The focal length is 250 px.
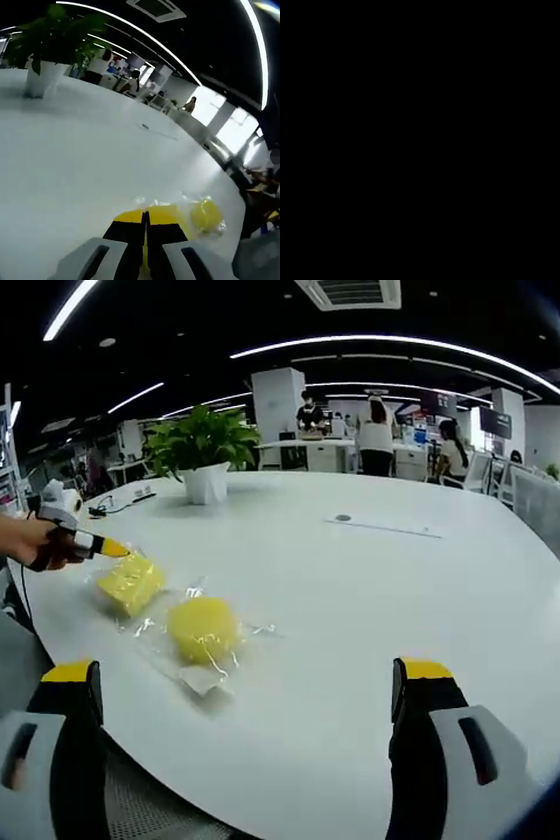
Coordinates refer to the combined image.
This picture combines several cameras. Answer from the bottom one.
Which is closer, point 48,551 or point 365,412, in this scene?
point 48,551

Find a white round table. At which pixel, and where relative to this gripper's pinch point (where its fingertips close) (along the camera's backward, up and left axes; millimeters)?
(431, 595), offset (-190, -1, -239)

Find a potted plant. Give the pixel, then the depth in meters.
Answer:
[202, 448], 0.649 meters

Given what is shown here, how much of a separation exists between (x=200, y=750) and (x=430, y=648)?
26.6 centimetres

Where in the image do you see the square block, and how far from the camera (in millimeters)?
(131,582), 319 millimeters

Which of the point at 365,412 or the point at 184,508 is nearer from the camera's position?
the point at 184,508

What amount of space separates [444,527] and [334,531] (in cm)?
30.1

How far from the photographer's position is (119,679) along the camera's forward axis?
0.706 feet

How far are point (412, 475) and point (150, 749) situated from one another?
10.867ft

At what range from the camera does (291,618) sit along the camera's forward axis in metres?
0.308

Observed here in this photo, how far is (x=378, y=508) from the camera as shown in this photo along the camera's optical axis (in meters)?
0.644

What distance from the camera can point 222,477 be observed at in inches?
29.86

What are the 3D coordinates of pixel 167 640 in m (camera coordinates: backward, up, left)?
(-0.276, -0.104, 0.140)

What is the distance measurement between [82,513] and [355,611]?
1344 millimetres

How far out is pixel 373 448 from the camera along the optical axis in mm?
2258

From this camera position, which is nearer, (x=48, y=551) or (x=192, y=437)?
(x=48, y=551)

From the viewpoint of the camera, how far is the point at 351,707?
19.5 centimetres

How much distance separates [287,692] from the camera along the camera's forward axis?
0.216 m

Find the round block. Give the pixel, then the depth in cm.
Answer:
(202,627), 24.5 cm

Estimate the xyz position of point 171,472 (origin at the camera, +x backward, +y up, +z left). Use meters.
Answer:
(-0.699, 0.282, 0.340)

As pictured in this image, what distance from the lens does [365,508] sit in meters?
0.647
